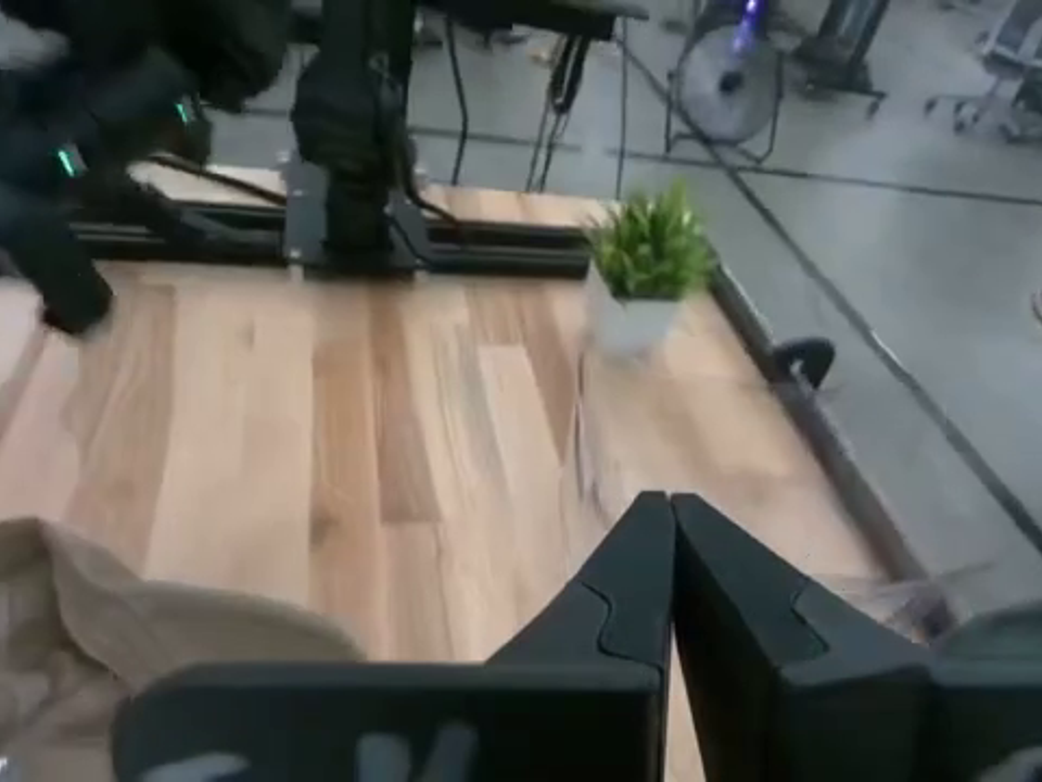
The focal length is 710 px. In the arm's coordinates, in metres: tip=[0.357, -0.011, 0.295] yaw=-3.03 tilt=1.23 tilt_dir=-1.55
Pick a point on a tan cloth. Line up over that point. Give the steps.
Tan cloth: pixel (42, 633)
Spot straight below the gripper: below the image
Gap right in the image ~ -0.207 m
Gap up in the image ~ 0.103 m
Image right, in the arm's axes = (cos(yaw), sin(yaw)) = (cos(-3.03), sin(-3.03)) = (-0.994, -0.111)
Image up, in the arm's axes = (-sin(yaw), cos(yaw)) = (0.111, -0.994)
Move = gap right * image right + gap up * image up = -0.207 * (-0.994, -0.111) + 0.103 * (0.111, -0.994) = (0.217, -0.079) m
Goal = tip + move = (0.357, -0.011) + (0.217, -0.079) = (0.574, -0.090) m
Distance to move = sqrt(0.217**2 + (-0.079)**2) = 0.231 m
Lined up before moving (within 0.02 m)? 0.231 >= 0.02, so no
